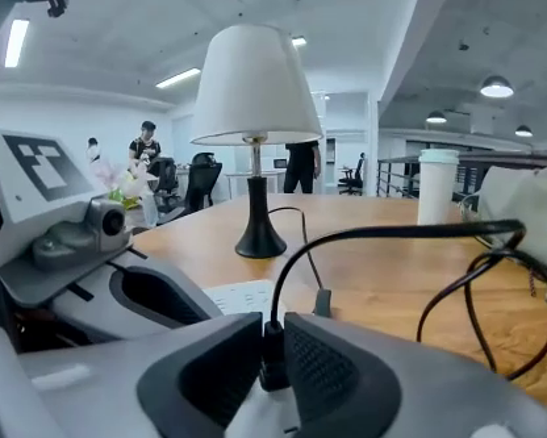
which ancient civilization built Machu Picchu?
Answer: The Inca
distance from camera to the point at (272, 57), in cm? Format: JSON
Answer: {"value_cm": 21.5}
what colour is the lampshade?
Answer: The lampshade is white.
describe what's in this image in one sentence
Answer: A gripper holds a black cable at a wooden table with a lamp and a lidded cup on it, with people and chairs in an office behind.
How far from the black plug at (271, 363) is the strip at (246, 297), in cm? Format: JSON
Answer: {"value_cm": 9.9}
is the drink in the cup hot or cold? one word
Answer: Unknown
